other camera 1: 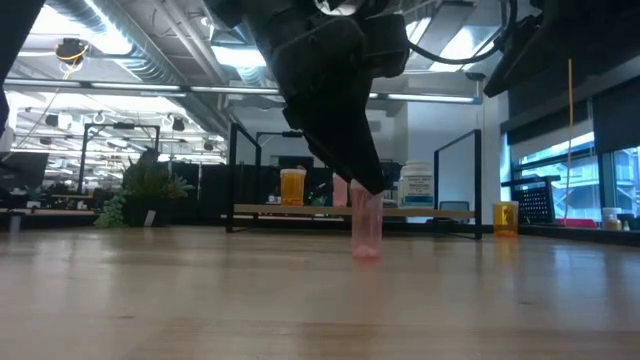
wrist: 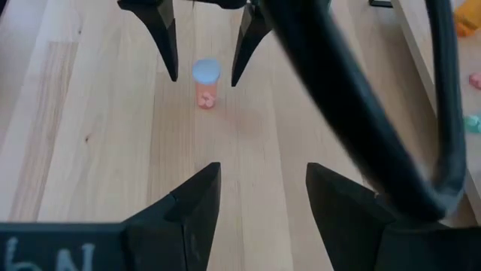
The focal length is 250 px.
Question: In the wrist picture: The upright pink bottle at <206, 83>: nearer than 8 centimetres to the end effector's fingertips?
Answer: Nope.

